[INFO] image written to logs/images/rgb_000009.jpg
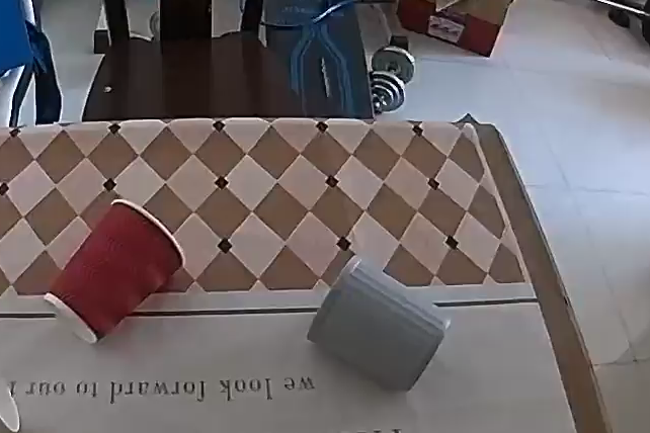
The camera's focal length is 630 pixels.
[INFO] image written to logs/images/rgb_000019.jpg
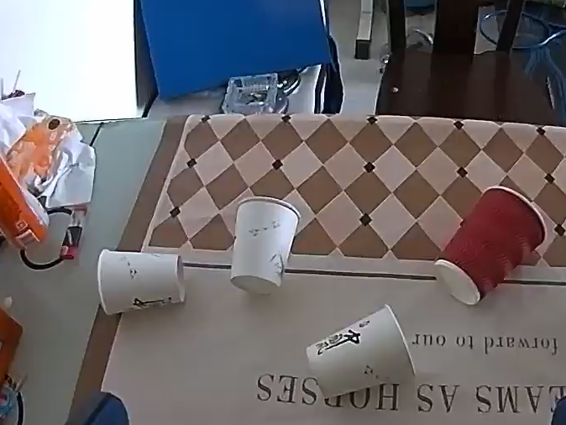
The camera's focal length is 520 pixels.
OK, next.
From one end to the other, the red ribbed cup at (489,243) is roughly 13.3 cm.
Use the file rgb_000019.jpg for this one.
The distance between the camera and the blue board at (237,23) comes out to 116.6 cm.
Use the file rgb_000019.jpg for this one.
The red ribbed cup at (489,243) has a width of 7.7 cm.
